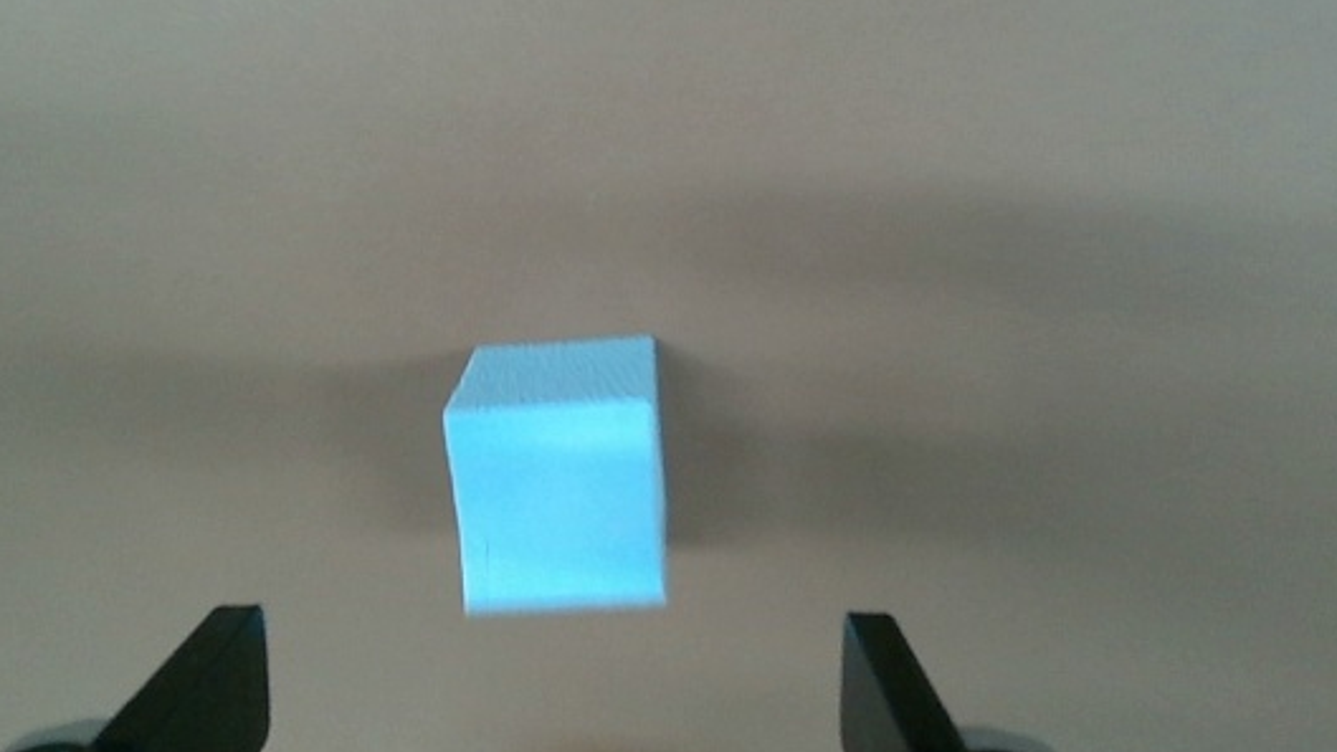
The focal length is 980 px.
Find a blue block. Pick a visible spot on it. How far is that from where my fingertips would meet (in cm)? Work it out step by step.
Where the fingertips would meet: at (564, 634), depth ~ 16.4 cm
Blue block: at (553, 436), depth ~ 27.5 cm
Forward = object depth - fingertip depth = 27.5 - 16.4 = 11.1 cm
Right of the fingertips ~ -1.0 cm
Down from the fingertips ~ -1.5 cm
Total distance = sqrt(forward**2 + right**2 + down**2) = sqrt(11.1**2 + (-1.0)**2 + (-1.5)**2) = 11.2 cm
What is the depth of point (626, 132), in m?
0.31
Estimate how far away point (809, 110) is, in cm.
30.7
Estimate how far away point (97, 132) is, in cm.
31.2
